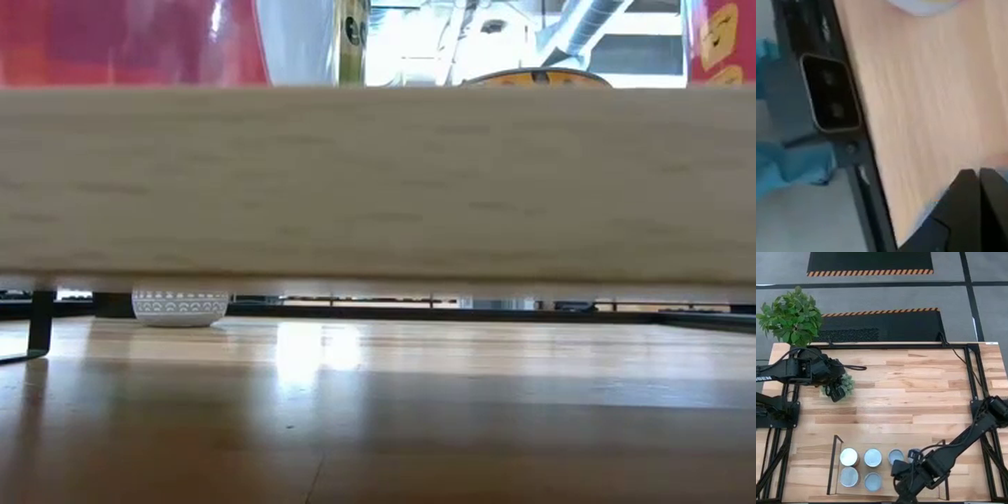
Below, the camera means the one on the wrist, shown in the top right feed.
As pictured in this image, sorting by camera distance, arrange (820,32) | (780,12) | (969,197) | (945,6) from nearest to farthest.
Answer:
(969,197), (945,6), (780,12), (820,32)

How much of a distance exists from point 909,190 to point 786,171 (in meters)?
0.771

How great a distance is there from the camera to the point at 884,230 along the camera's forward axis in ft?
0.744

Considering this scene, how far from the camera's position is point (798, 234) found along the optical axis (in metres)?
1.226

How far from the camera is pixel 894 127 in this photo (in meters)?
0.186

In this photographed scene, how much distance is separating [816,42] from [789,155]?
28.67 inches

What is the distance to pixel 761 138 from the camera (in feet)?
3.954

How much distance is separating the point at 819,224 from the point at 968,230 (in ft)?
3.872

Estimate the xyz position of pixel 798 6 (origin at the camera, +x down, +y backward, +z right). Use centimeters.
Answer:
(-7.0, -22.7, -4.8)

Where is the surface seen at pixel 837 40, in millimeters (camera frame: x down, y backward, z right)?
(-54, -243, -27)

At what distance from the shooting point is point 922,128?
181mm

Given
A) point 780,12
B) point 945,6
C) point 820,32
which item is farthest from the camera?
point 820,32

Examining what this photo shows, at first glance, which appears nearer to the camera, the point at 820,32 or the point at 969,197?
the point at 969,197

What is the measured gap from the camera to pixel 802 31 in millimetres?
221

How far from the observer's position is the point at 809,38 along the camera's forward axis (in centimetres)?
22.4

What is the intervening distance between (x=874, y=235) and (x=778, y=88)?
104mm

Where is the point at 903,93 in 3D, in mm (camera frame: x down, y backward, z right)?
(-16, -184, 11)

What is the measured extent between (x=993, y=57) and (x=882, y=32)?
0.185 ft

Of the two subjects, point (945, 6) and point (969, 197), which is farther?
point (945, 6)

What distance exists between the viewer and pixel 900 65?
184mm

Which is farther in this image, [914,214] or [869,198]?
[869,198]

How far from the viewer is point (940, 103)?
0.177 metres

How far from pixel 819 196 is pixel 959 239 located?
1163 millimetres
